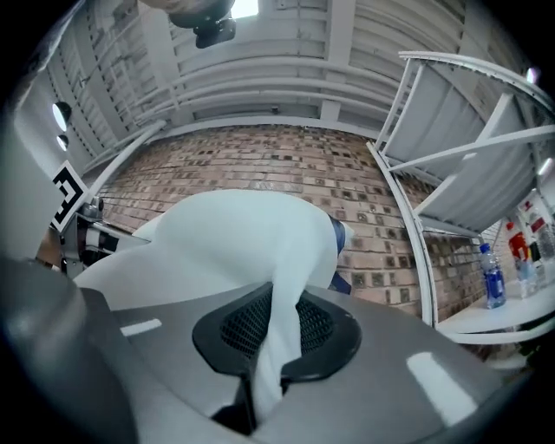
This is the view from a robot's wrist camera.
> The spot at pixel <289, 163> or the spot at pixel <364, 274>, farther from camera?
The spot at pixel <289, 163> is farther.
> Which one is more in the foreground, the spot at pixel <276, 171> or the spot at pixel <241, 123>?
The spot at pixel <276, 171> sits closer.
> What's the length of the vector from the spot at pixel <264, 144> to the spot at pixel <351, 267>? Give it in cm.
I get 83.9 cm.
